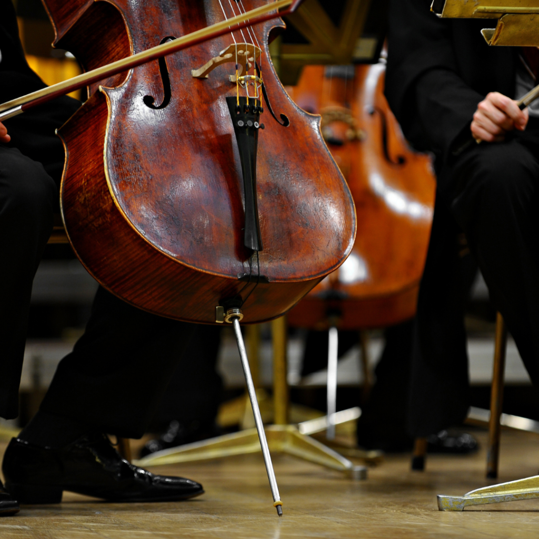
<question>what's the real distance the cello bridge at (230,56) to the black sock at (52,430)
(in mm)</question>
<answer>597 millimeters or so.</answer>
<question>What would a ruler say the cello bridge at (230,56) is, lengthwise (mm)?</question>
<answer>It's about 102 millimeters long.</answer>
